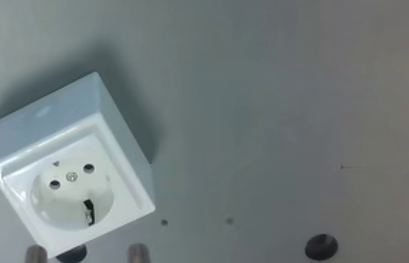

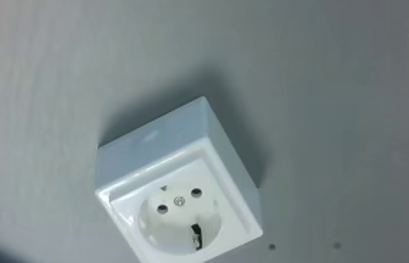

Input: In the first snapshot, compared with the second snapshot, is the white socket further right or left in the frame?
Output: left
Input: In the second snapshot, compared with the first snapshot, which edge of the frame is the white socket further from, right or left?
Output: left
